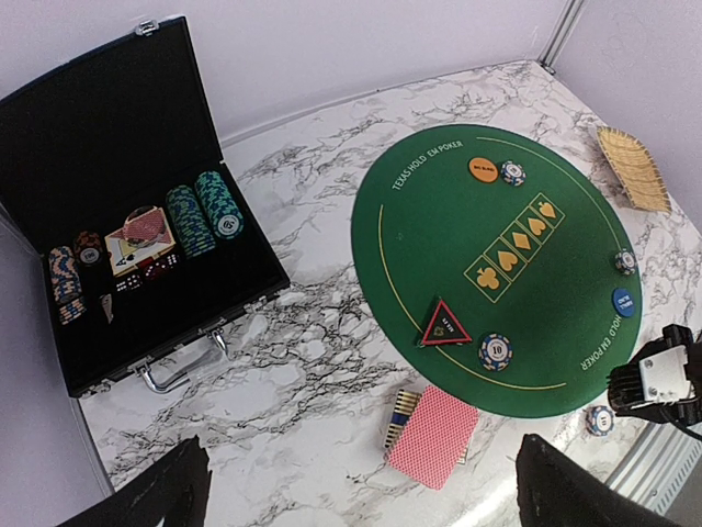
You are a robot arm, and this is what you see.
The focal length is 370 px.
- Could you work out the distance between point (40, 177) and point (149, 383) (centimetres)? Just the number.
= 28.0
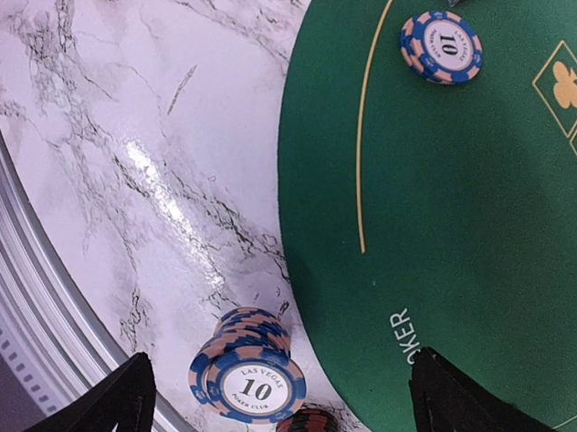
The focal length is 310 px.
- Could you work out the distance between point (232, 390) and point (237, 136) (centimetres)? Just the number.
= 11.3
